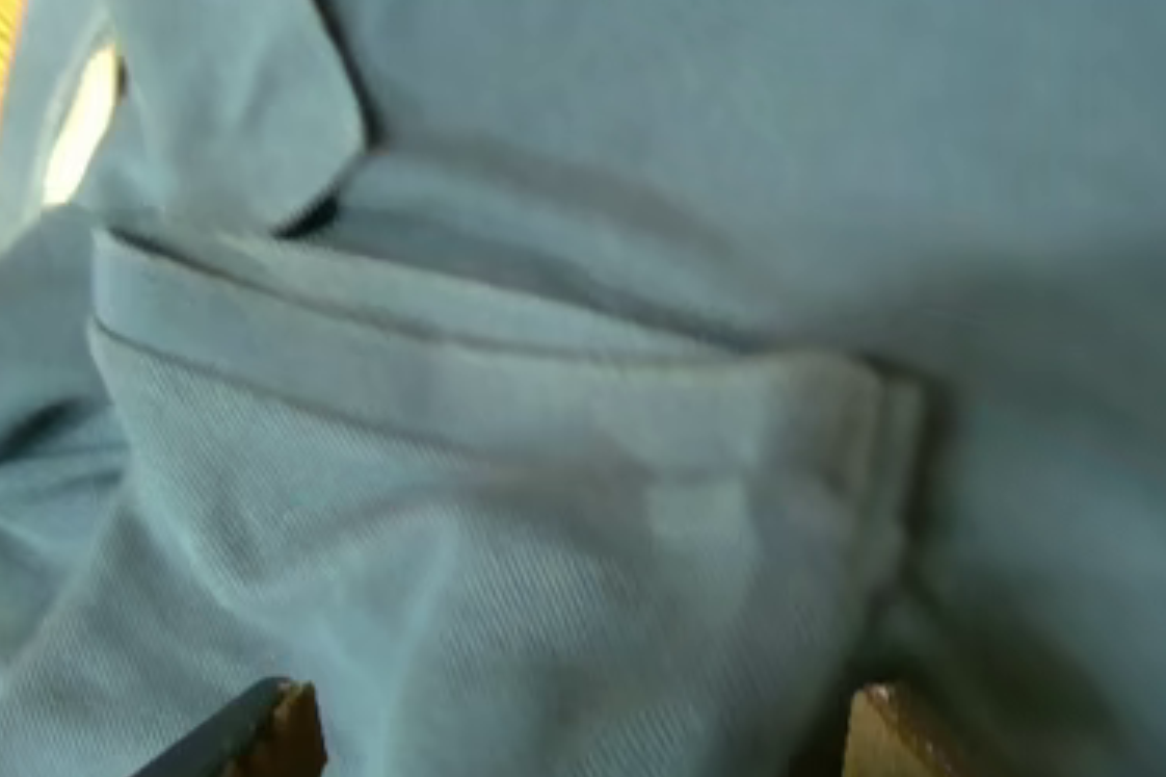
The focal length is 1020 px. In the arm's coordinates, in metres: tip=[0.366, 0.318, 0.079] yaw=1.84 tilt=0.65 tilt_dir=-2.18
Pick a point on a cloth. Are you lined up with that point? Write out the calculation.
Cloth: pixel (759, 120)
Spot straight below the gripper: (767, 617)
Offset right in the image ≈ -0.006 m
Offset up in the image ≈ 0.083 m
Image right, in the arm's axes = (cos(yaw), sin(yaw)) = (cos(1.84), sin(1.84)) = (-0.266, 0.964)
Image up, in the arm's axes = (-sin(yaw), cos(yaw)) = (-0.964, -0.266)
Move = offset right × image right + offset up × image up = -0.006 × (-0.266, 0.964) + 0.083 × (-0.964, -0.266) = (-0.078, -0.028) m
New position = tip + move = (0.366, 0.318) + (-0.078, -0.028) = (0.288, 0.290) m
Length of the move = √((-0.078)² + (-0.028)²) = 0.083 m
Lined up (within 0.02 m)? 0.083 ≥ 0.02, so no
